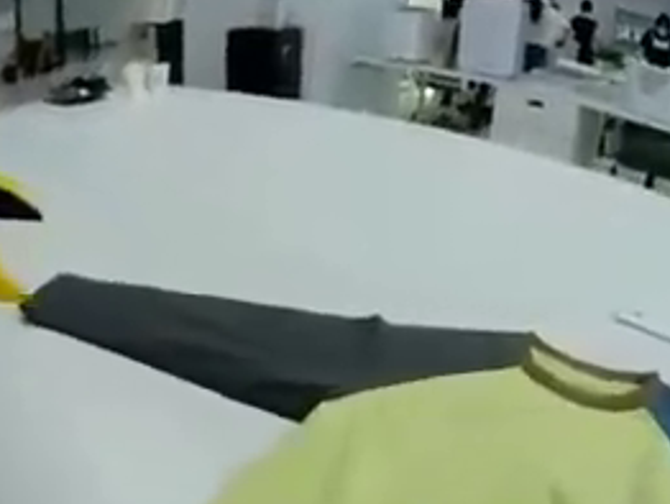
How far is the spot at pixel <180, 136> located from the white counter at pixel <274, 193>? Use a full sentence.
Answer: The segment joining the spot at pixel <180, 136> and the white counter at pixel <274, 193> has a length of 14.8 inches.
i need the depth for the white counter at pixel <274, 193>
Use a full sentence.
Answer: From the lens, the white counter at pixel <274, 193> is about 30.1 inches away.
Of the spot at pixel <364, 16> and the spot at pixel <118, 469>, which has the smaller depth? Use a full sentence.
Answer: Comparing how far the spot at pixel <364, 16> and the spot at pixel <118, 469> are from the camera, the nearer is the spot at pixel <118, 469>.
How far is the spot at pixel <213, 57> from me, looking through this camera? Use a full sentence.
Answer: From where the picture was taken, the spot at pixel <213, 57> is about 121.2 inches away.
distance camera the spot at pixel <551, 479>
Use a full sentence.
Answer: The spot at pixel <551, 479> has a depth from the camera of 12.4 inches.
